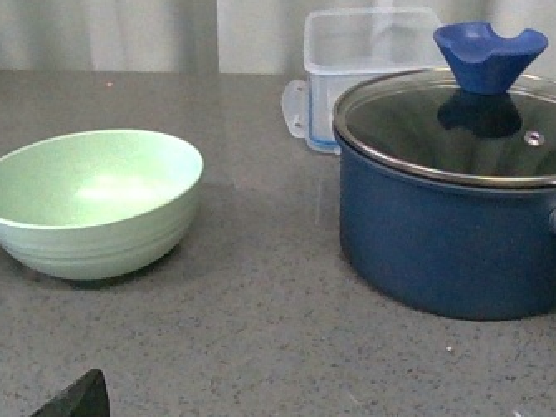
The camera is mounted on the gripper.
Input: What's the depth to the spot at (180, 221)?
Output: 39.2 cm
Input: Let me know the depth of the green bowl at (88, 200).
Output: 46.3 cm
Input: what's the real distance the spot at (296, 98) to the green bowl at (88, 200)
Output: 27.0 cm
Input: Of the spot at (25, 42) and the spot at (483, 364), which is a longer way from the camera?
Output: the spot at (25, 42)
